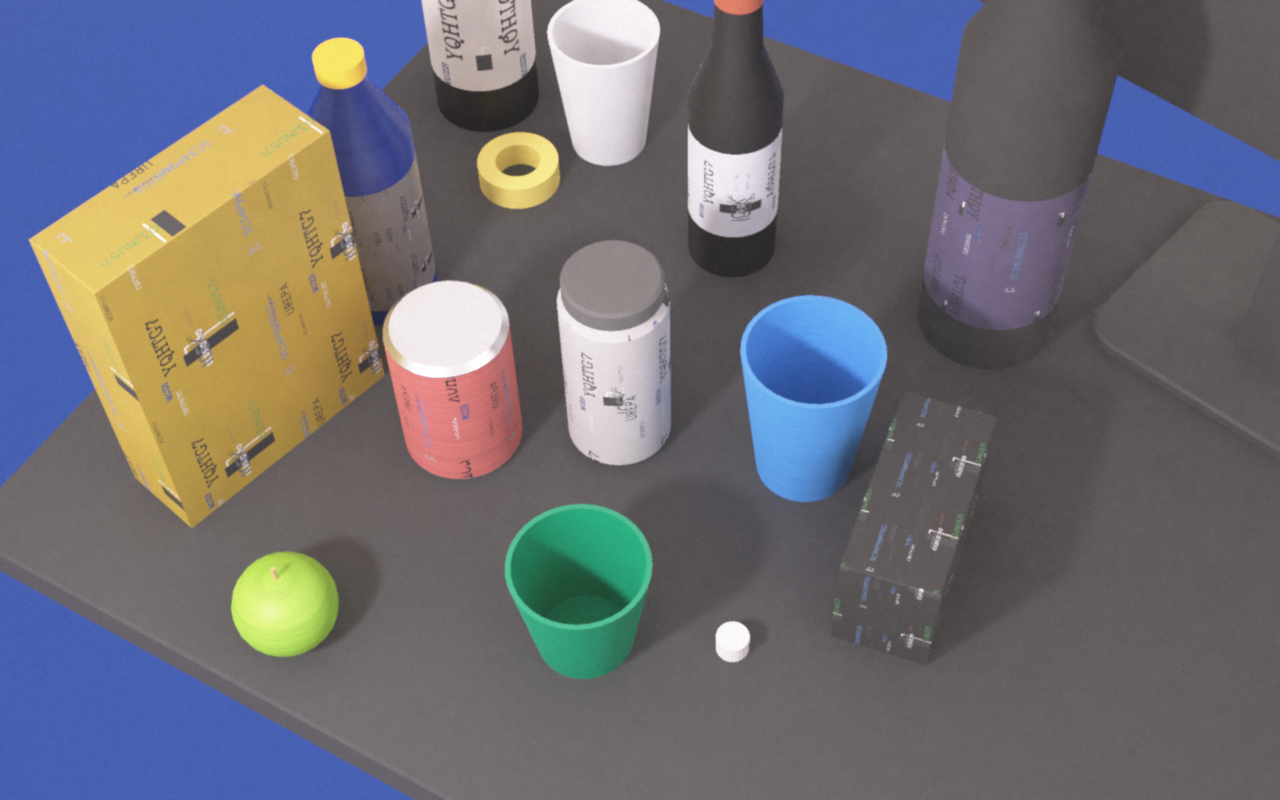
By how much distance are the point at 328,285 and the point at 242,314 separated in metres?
0.064

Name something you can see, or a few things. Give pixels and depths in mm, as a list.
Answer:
- box (218, 301): 950 mm
- cap (732, 641): 975 mm

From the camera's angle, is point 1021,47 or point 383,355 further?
point 383,355

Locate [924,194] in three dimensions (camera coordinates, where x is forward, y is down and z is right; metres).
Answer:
(1.205, -0.145, 0.201)

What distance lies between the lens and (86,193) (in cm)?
247.3

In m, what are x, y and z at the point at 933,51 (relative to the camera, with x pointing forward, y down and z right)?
(2.619, -0.534, 0.450)

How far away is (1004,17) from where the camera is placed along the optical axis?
92.1 centimetres

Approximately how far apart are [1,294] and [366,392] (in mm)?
1441

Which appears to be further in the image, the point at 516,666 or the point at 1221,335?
the point at 1221,335

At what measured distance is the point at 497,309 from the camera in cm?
100.3

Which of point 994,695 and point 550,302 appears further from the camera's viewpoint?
point 550,302

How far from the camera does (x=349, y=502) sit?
1.055 m

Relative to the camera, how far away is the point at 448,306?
39.59 inches

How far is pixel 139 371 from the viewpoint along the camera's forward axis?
3.056 feet

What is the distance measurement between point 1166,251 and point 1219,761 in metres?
0.371

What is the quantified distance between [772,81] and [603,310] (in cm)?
20.2

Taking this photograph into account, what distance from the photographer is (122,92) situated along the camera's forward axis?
2.604 metres

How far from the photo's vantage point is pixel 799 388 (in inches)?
41.52
